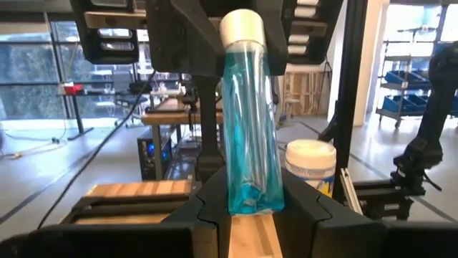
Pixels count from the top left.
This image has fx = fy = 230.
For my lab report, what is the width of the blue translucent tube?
1.9 cm
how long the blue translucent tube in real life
6.6 cm
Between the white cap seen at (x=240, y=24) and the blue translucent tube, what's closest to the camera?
the blue translucent tube
